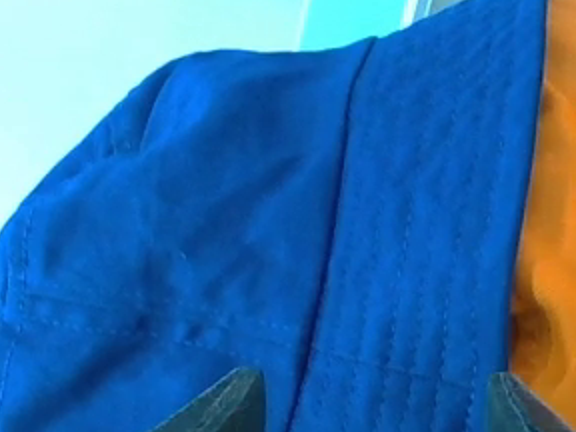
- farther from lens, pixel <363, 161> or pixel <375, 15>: Pixel <375, 15>
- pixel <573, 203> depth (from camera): 161 mm
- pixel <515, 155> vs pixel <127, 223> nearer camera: Pixel <515, 155>
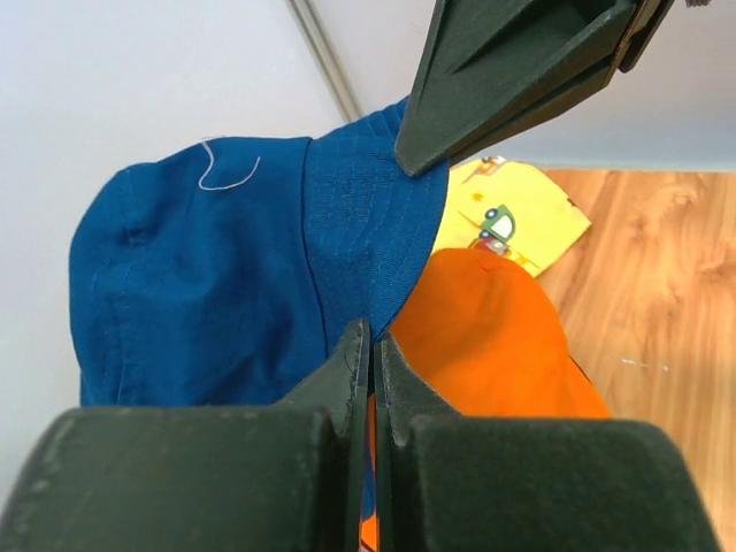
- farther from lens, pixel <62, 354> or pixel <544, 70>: Pixel <62, 354>
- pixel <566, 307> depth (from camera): 523 mm
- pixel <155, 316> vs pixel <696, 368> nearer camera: Pixel <155, 316>
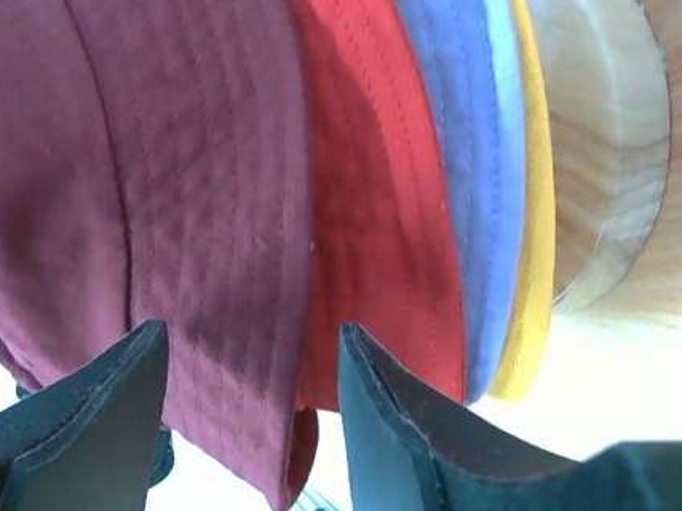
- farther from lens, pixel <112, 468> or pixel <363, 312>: Pixel <363, 312>
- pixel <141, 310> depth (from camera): 166 mm
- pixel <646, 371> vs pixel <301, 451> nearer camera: Pixel <301, 451>
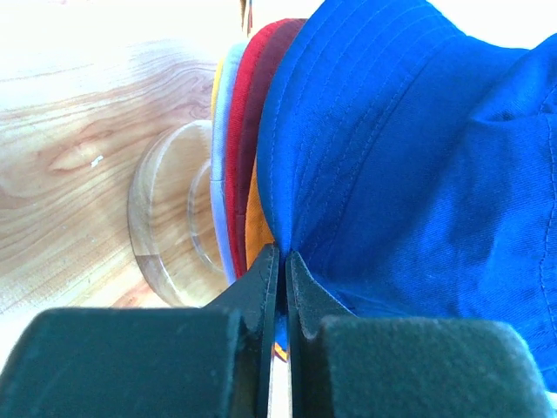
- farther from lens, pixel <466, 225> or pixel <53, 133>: Pixel <53, 133>
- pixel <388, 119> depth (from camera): 182 mm
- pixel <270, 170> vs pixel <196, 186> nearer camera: Pixel <270, 170>
